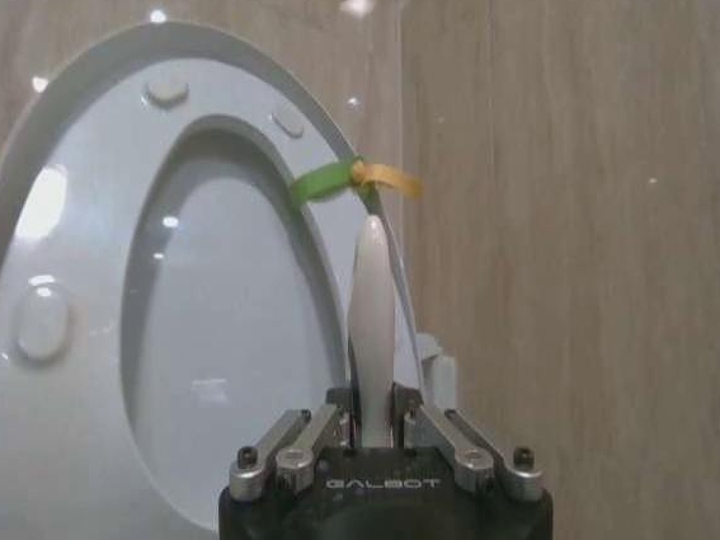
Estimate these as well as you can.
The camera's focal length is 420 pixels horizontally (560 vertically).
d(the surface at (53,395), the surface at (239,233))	21.3 cm
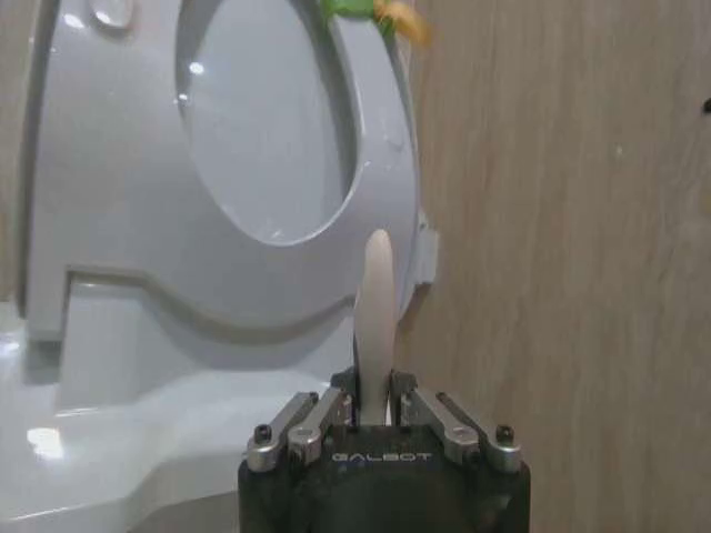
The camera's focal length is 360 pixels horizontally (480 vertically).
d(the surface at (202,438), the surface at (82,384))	10.3 cm
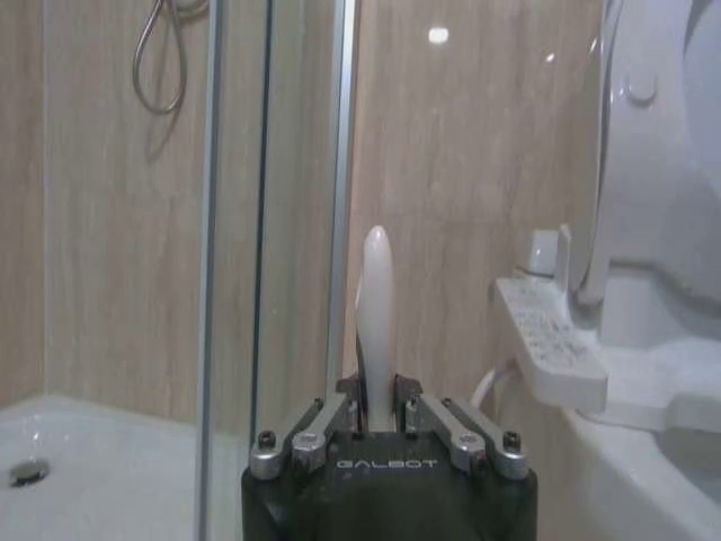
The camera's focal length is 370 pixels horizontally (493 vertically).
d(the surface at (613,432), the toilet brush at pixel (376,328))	37.8 cm
